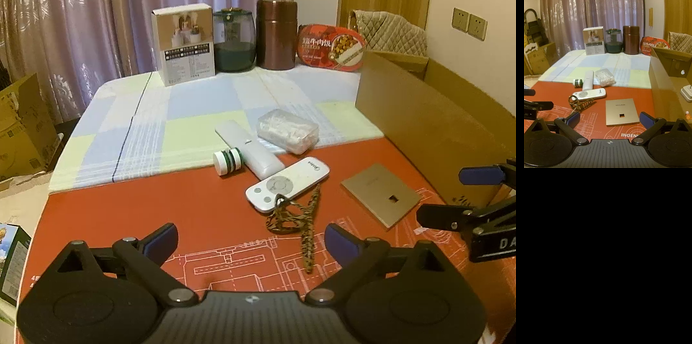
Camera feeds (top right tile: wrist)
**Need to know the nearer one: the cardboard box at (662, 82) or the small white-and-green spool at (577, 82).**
cardboard box

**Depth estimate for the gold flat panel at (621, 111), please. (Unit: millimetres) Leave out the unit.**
254

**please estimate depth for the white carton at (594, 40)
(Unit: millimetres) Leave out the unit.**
578

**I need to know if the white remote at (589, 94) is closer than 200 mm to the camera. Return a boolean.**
false

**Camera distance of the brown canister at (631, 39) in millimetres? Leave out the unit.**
549

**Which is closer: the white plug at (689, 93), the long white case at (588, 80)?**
white plug

